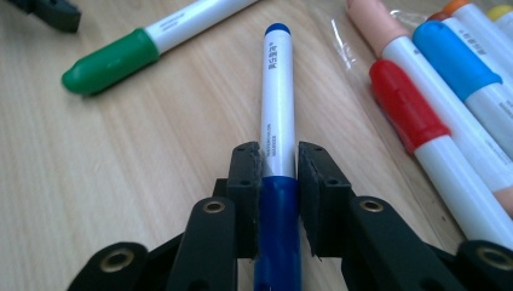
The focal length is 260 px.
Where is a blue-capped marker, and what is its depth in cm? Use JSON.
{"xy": [472, 81], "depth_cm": 11.5}
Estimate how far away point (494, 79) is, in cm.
11.4
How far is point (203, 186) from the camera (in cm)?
11.2
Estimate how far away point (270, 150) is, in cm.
9.1
